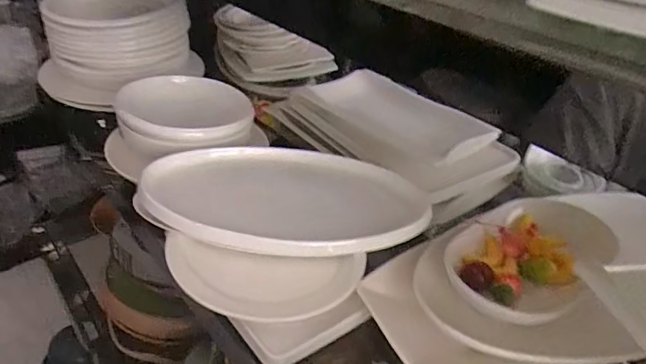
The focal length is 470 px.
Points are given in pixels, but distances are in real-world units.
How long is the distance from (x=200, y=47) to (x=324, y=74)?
0.894ft

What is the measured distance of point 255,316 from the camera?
486 millimetres

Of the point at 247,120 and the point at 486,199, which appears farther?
the point at 486,199

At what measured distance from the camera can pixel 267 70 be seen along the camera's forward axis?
1033mm

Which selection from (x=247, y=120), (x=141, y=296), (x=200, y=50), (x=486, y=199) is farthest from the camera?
(x=200, y=50)

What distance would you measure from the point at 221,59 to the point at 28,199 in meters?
1.218

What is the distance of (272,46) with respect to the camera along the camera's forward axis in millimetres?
1030

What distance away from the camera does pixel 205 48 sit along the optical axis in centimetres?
100.3

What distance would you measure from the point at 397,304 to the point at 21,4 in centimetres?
199.7

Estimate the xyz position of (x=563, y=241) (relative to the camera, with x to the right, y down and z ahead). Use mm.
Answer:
(307, 77, 631)

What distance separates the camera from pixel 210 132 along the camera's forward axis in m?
0.637

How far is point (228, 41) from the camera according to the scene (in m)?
1.094

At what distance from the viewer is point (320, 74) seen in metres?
1.039

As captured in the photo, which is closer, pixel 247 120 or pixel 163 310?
pixel 247 120

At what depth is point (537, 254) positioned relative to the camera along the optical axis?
1.914 ft

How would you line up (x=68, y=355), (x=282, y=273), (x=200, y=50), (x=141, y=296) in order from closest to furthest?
(x=282, y=273), (x=141, y=296), (x=200, y=50), (x=68, y=355)

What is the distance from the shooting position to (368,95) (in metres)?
0.935

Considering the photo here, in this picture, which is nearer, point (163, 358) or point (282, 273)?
point (282, 273)

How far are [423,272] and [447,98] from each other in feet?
1.669

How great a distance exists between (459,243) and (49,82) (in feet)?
2.705

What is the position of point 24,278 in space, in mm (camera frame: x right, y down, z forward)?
(-1243, 403, 1870)

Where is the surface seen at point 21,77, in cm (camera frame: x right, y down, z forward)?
(-104.4, -36.2, 157.6)

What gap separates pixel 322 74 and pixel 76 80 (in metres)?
0.498
